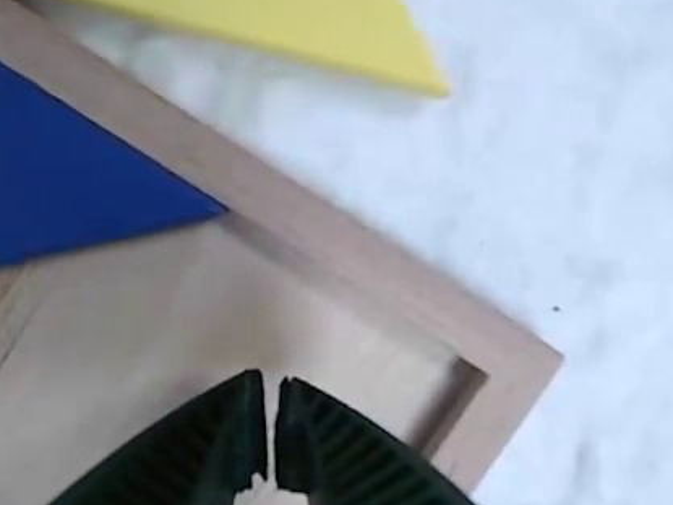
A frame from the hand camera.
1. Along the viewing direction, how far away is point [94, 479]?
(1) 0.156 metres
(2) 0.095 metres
(2) 0.095 metres
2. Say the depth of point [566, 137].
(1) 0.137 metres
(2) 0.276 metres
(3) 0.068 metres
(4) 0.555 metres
(1) 0.137 metres
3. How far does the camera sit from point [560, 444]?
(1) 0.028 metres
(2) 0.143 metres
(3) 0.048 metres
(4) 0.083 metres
(2) 0.143 metres
